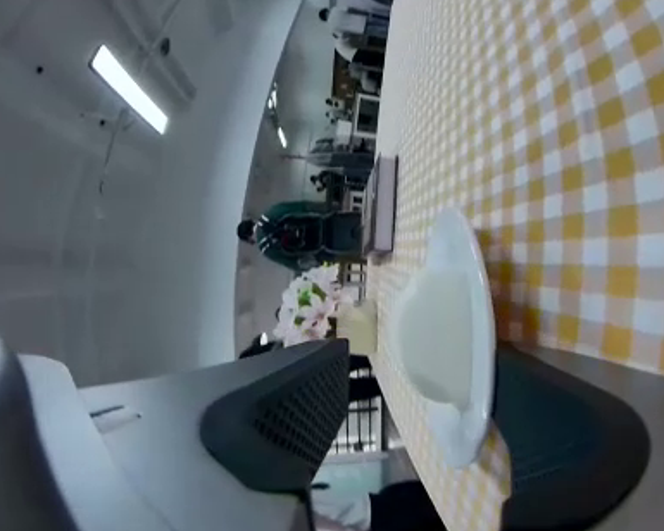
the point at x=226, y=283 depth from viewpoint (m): 3.535
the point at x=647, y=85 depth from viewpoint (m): 0.028
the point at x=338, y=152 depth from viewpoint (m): 3.214
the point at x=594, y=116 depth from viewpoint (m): 0.052
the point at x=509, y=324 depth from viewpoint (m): 0.112
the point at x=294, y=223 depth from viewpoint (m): 2.041
